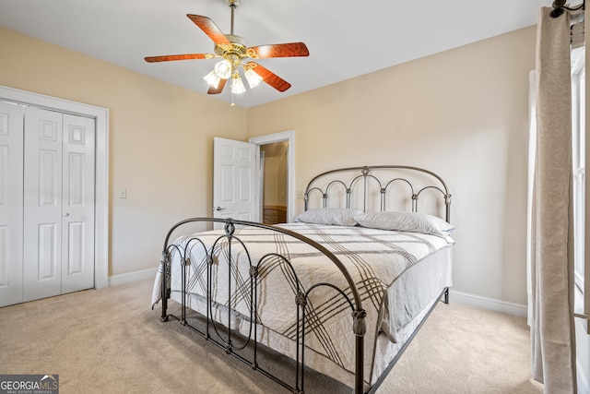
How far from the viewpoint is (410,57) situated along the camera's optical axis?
290 cm

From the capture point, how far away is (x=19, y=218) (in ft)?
8.32

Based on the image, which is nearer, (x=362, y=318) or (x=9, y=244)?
(x=362, y=318)

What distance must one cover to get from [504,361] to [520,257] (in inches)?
41.1

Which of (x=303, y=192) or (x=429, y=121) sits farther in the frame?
(x=303, y=192)

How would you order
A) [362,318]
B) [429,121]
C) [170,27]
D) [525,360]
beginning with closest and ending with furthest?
[362,318], [525,360], [170,27], [429,121]

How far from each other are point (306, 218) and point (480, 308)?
6.33 ft

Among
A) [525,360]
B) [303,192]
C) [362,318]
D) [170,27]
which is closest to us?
[362,318]

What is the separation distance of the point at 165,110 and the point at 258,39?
1.73 m

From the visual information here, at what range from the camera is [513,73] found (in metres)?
2.39

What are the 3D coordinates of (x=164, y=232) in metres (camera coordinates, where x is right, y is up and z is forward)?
(-1.74, -0.48, 3.57)

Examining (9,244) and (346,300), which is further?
(9,244)

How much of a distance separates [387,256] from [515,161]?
184cm

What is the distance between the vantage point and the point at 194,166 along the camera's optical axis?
3896 mm

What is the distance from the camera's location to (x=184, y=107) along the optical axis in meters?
3.76

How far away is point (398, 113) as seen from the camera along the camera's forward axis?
9.98 ft

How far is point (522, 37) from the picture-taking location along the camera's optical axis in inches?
92.7

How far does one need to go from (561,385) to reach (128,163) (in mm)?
3934

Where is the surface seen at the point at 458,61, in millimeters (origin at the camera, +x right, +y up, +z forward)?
(1643, 1361, 2680)

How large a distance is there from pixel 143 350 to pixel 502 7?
3.68m

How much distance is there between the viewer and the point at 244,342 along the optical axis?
1.86 m

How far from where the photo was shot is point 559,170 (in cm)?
110

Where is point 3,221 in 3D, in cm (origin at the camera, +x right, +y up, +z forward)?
(-268, -23, 245)
